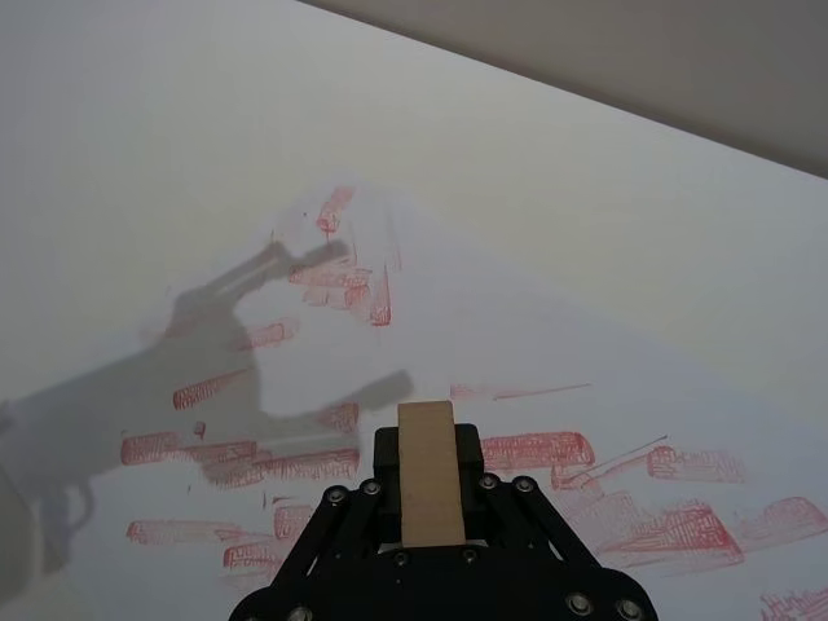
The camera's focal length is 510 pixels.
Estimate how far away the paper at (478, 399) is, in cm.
22.6
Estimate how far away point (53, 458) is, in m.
0.22
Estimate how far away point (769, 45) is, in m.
0.26
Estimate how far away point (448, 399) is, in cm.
21.0
